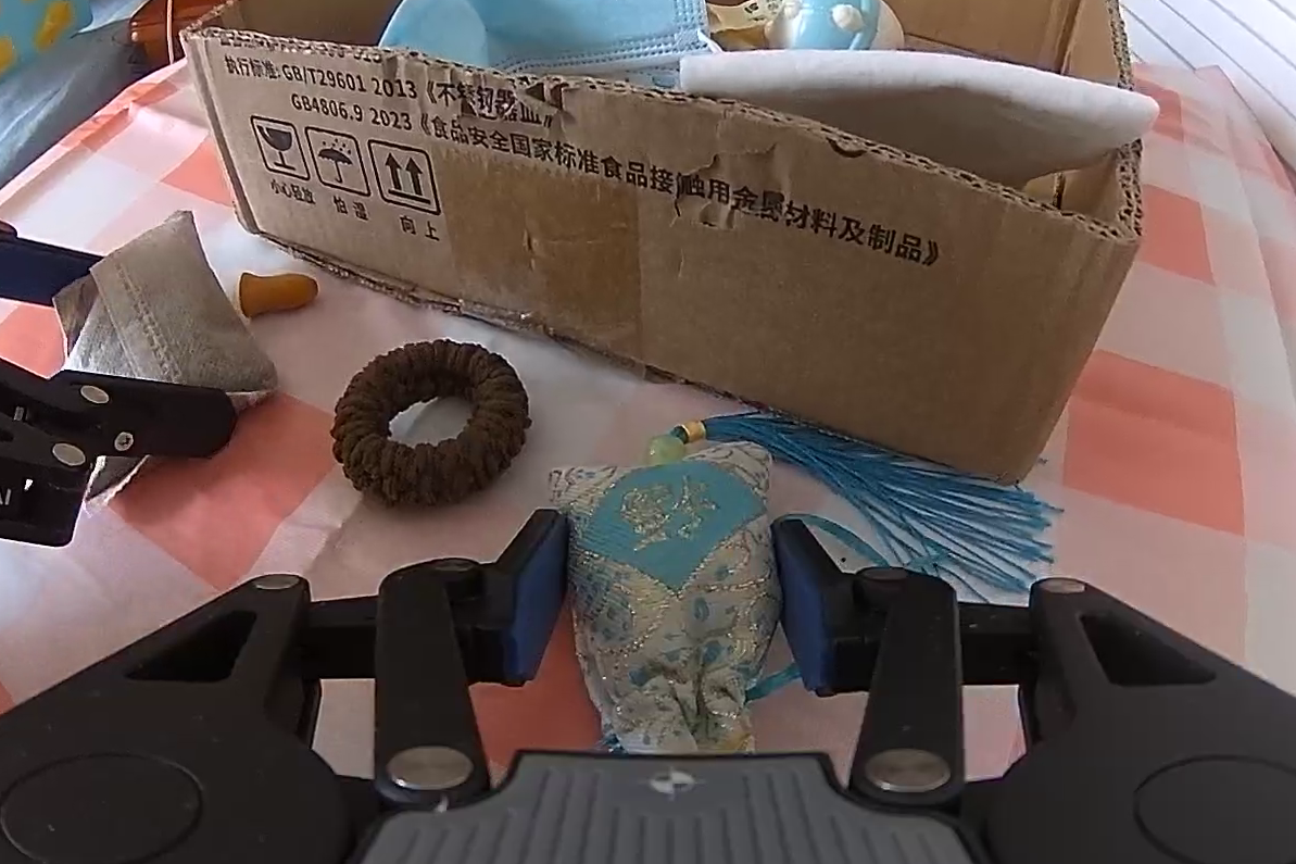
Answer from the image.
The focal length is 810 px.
For a two-finger grasp, how wide is the brown scrunchie near (441, 472)? -> 0.046 metres
How do the white cloth near (1009, 123) and the brown scrunchie near (441, 472) compare, which is closer to the camera? -> the white cloth
How far does the brown cardboard box near (792, 265) lie from the point of view of this shot? -> 0.161 metres
